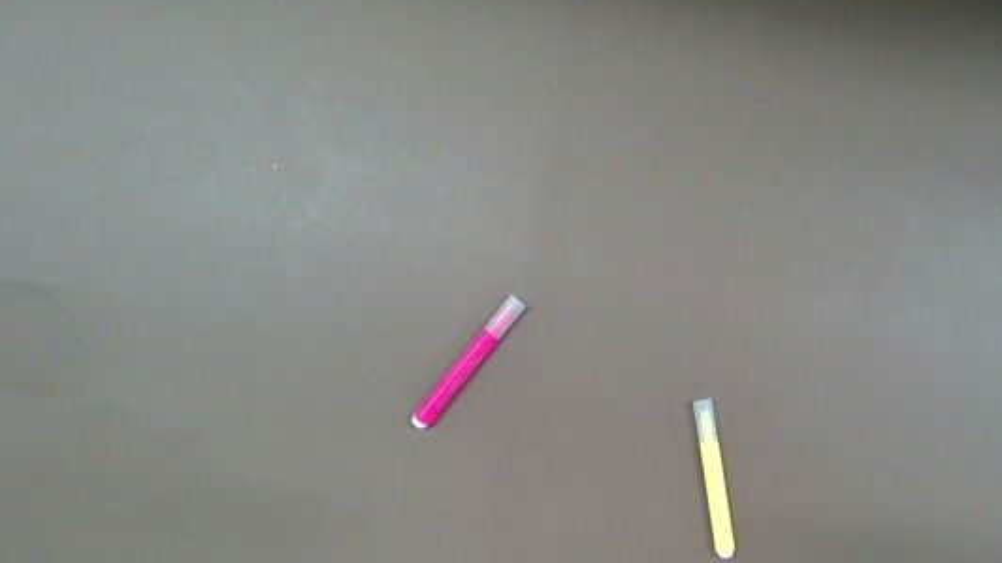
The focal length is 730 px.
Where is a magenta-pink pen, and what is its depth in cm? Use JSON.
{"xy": [486, 339], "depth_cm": 58.7}
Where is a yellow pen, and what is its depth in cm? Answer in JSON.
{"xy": [705, 411], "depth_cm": 59.4}
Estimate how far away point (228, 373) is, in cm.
59.9
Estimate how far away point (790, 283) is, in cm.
58.6
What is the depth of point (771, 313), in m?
0.588
